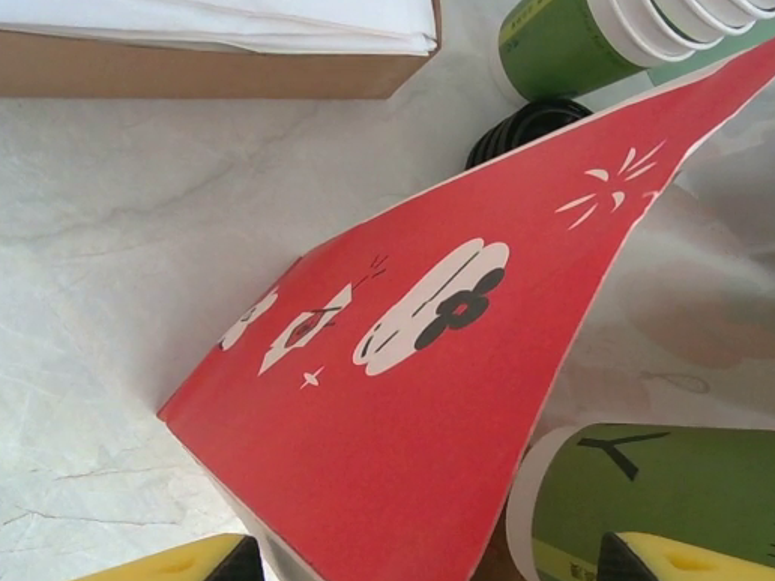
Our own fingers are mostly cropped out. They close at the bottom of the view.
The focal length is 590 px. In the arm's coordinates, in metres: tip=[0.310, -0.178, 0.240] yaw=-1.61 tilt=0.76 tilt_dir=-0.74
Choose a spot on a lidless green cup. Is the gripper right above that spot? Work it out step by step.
Lidless green cup: at (565, 42)
Spot straight below the gripper: (183, 457)
Offset right in the picture: about 0.179 m
Offset up in the picture: about 0.223 m
Picture right, in the arm's axes = (cos(yaw), sin(yaw)) = (cos(-1.61), sin(-1.61)) = (-0.039, -0.999)
Picture up, in the arm's axes = (-sin(yaw), cos(yaw)) = (0.999, -0.039)
Move = offset right * picture right + offset up * picture up = 0.179 * (-0.039, -0.999) + 0.223 * (0.999, -0.039) = (0.216, -0.188) m
Goal = tip + move = (0.310, -0.178) + (0.216, -0.188) = (0.526, -0.366) m
Distance to move = sqrt(0.216^2 + (-0.188)^2) = 0.286 m
Lined up (within 0.02 m)? 0.286 >= 0.02, so no
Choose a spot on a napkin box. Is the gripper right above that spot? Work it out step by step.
Napkin box: at (2, 62)
Spot straight below the gripper: (183, 457)
Offset right in the picture: about -0.077 m
Offset up in the picture: about 0.156 m
Picture right, in the arm's axes = (cos(yaw), sin(yaw)) = (cos(-1.61), sin(-1.61)) = (-0.039, -0.999)
Picture up, in the arm's axes = (-sin(yaw), cos(yaw)) = (0.999, -0.039)
Move = offset right * picture right + offset up * picture up = -0.077 * (-0.039, -0.999) + 0.156 * (0.999, -0.039) = (0.159, 0.071) m
Goal = tip + move = (0.310, -0.178) + (0.159, 0.071) = (0.469, -0.107) m
Distance to move = sqrt(0.159^2 + 0.071^2) = 0.174 m
Lined up (within 0.02 m)? 0.174 >= 0.02, so no
